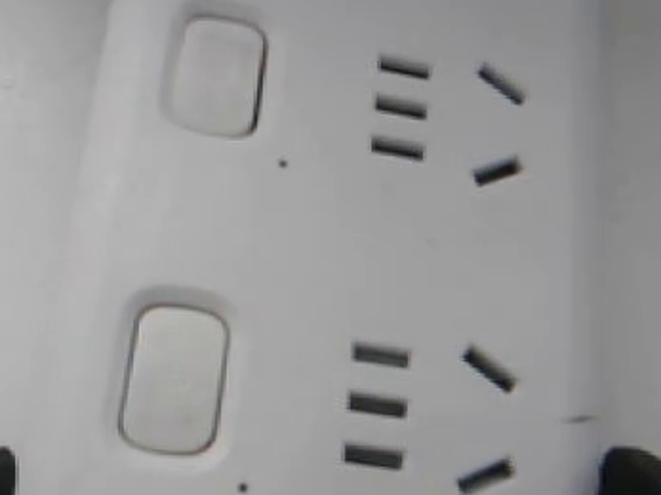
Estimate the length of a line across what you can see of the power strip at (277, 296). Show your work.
Real size ≈ 6.8 cm
Opposite edges: (63, 296), (589, 296)
Size in pixels = 589 - 63 = 526 px
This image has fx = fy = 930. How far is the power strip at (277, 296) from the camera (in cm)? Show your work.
Depth = focal length * real size / size in pixels = 930 * 6.8 / 526 = 12.0 cm
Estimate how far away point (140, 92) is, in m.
0.12
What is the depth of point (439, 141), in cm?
12.8
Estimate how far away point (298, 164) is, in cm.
12.1
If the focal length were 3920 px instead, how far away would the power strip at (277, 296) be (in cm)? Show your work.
Depth = focal length * real size / size in pixels = 3920 * 6.8 / 526 = 50.7 cm
